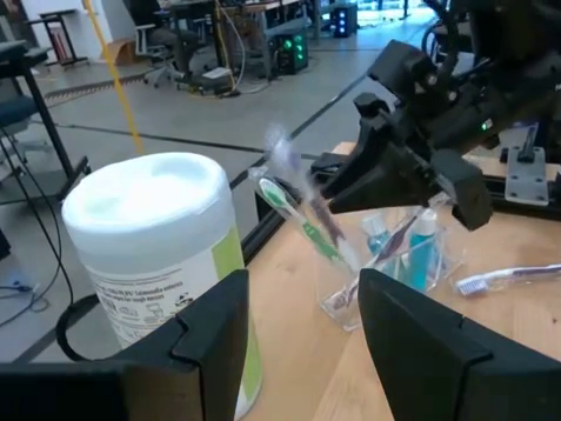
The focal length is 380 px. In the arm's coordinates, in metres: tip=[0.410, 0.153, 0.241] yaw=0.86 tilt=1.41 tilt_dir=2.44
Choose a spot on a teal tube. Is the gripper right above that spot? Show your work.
Teal tube: pixel (422, 253)
Going straight down, the gripper lands: below the image
Error right in the image ≈ 0.134 m
Error up in the image ≈ 0.240 m
Image right, in the arm's axes = (cos(yaw), sin(yaw)) = (cos(0.86), sin(0.86)) = (0.652, 0.758)
Image up, in the arm's axes = (-sin(yaw), cos(yaw)) = (-0.758, 0.652)
Move = error right · image right + error up · image up = 0.134 · (0.652, 0.758) + 0.240 · (-0.758, 0.652) = (-0.095, 0.258) m
New position = tip + move = (0.410, 0.153) + (-0.095, 0.258) = (0.315, 0.411) m
Length of the move = √((-0.095)² + 0.258²) = 0.275 m
Lined up (within 0.02 m)? 0.275 ≥ 0.02, so no
